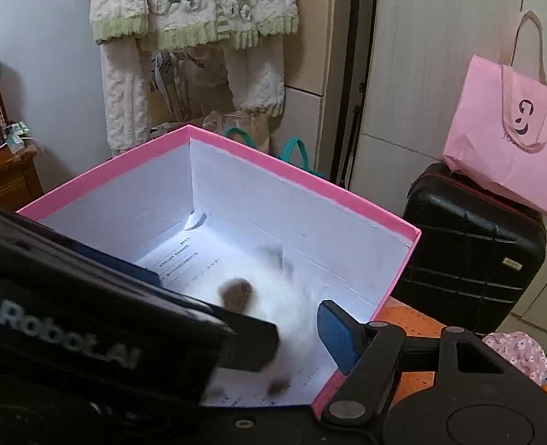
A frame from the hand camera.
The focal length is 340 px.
How far does the point at 292,170 lie from the point of view of this shot? I need it in centimeters.
Answer: 24.1
How far does the point at 477,96 lie from the point of view of this shot? I need it in centimeters.
Answer: 62.7
How far does the point at 521,309 lie from the point of view of this shot? I need it in centimeters.
Answer: 89.3
How far does the point at 186,113 lie from the point of view of this shot? I need it in centimeters.
Answer: 135.4
How far does the point at 61,226 lie from the point of view of this shot? I need it in centimeters.
Answer: 21.7
How far does the point at 404,181 lie from the point of view of this shot? I need it in centimeters.
Answer: 93.1
